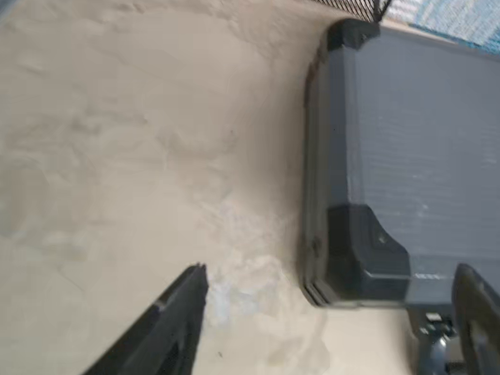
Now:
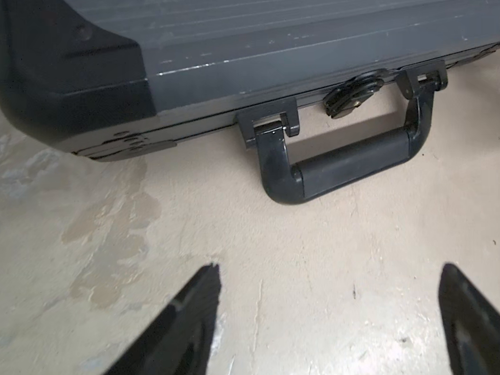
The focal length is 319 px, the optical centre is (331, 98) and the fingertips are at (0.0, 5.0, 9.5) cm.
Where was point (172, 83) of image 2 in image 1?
[420, 283]
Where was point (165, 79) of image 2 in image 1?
[419, 280]
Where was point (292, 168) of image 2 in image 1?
[446, 367]
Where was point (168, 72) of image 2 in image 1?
[421, 275]
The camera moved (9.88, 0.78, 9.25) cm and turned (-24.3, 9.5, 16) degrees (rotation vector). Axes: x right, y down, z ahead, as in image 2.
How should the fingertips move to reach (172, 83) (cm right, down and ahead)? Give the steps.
Match in image 1: (420, 283)
Lens distortion: small
Without the rotation = (420, 283) rotated by (24.3, -9.5, -16) degrees = (381, 109)
Disparity in x = 381 - 172 = 209 px
Pixels from centre = 381 - 331 = 50 px
Depth = (focal length * move right - pixels from centre * move ahead) / disparity = (319 * 9.88 - 50 * 9.25) / 209 = (3151.72 - 462.5) / 209 = 2689.22 / 209 = 12.9 cm
Right of the camera = (x - centre x) * depth / focal length = (172 - 331) * 12.9 / 319 = -6.4 cm
Down from the camera = (y - centre y) * depth / focal length = (83 - 98) * 12.9 / 319 = -0.6 cm
Offset = (right, down, depth) - fingertips = (-6.4, -0.6, 12.9) - (0.0, 5.0, 9.5) = (-6.4, -5.6, 3.4) cm
Between the fingers? no
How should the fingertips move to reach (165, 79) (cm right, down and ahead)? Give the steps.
Match in image 1: (419, 280)
Lens distortion: small
Without the rotation = (419, 280) rotated by (24.3, -9.5, -16) degrees = (380, 107)
Disparity in x = 380 - 165 = 215 px
Pixels from centre = 380 - 331 = 49 px
Depth = (focal length * move right - pixels from centre * move ahead) / disparity = (319 * 9.88 - 49 * 9.25) / 215 = (3151.72 - 453.25) / 215 = 2698.47 / 215 = 12.6 cm
Right of the camera = (x - centre x) * depth / focal length = (165 - 331) * 12.6 / 319 = -6.6 cm
Down from the camera = (y - centre y) * depth / focal length = (79 - 98) * 12.6 / 319 = -0.8 cm
Offset = (right, down, depth) - fingertips = (-6.6, -0.8, 12.6) - (0.0, 5.0, 9.5) = (-6.6, -5.8, 3.1) cm
Between the fingers? no
